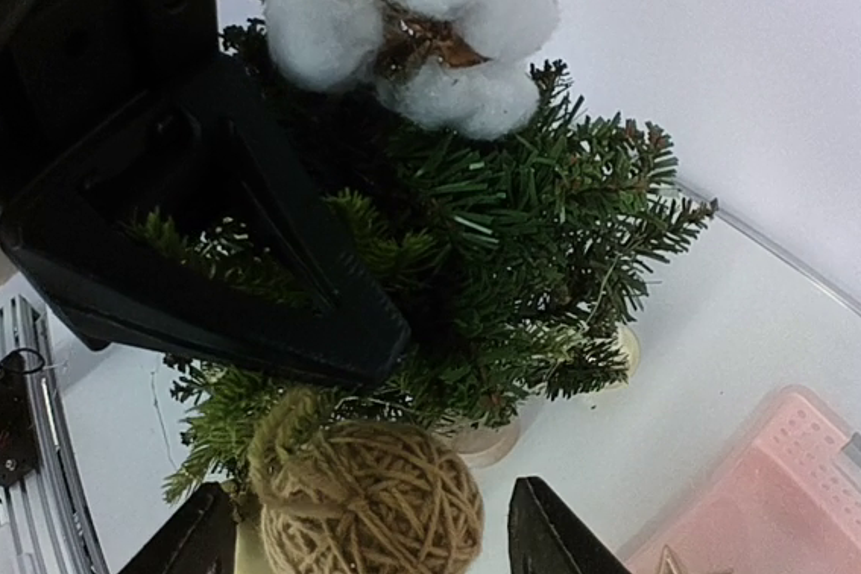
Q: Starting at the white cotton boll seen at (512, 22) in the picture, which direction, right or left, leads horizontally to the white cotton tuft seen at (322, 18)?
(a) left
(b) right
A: a
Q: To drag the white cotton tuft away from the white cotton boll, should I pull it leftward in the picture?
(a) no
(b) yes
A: b
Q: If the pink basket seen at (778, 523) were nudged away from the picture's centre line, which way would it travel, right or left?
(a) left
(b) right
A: b
